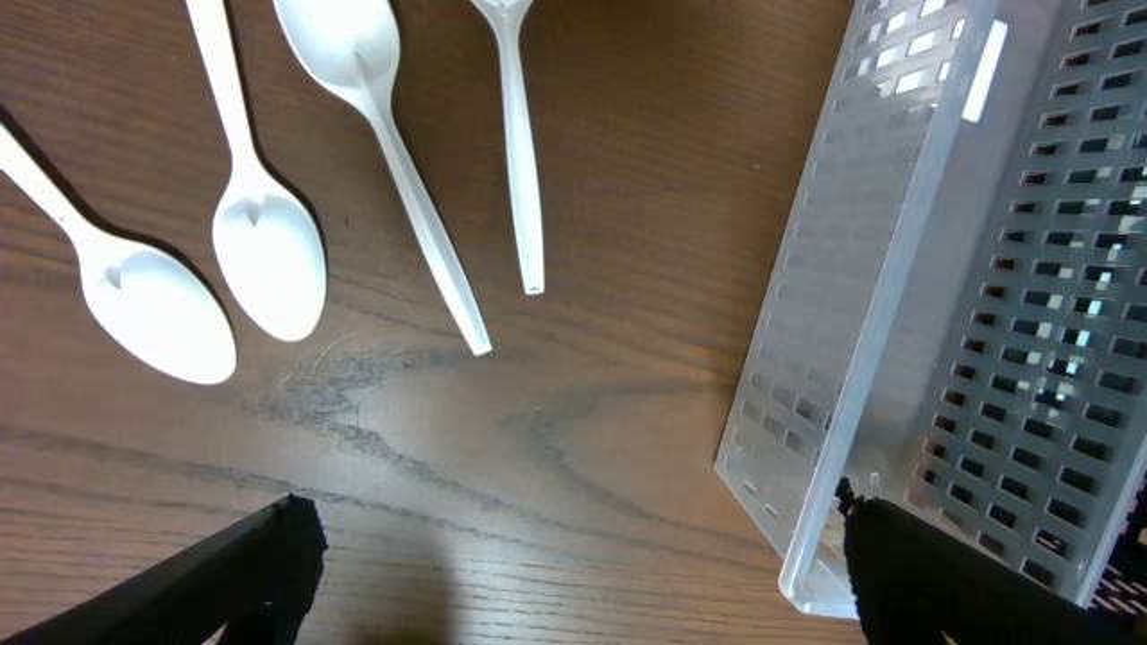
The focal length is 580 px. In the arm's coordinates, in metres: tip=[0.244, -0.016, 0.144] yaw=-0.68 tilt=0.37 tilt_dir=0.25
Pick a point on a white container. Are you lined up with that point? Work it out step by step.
White container: pixel (945, 375)
Going straight down, the gripper lands at: (491, 343)
Error right in the image ≈ 0.224 m
Error up in the image ≈ -0.022 m
Image right, in the arm's axes = (cos(yaw), sin(yaw)) = (cos(-0.68), sin(-0.68)) = (0.778, -0.629)
Image up, in the arm's axes = (-sin(yaw), cos(yaw)) = (0.629, 0.778)
Move = error right × image right + error up × image up = 0.224 × (0.778, -0.629) + (-0.022) × (0.629, 0.778) = (0.160, -0.158) m
Target = tip + move = (0.244, -0.016) + (0.160, -0.158) = (0.404, -0.174) m
Distance to move = √(0.160² + (-0.158)²) = 0.225 m
Lined up (within 0.02 m)? 0.225 ≥ 0.02, so no
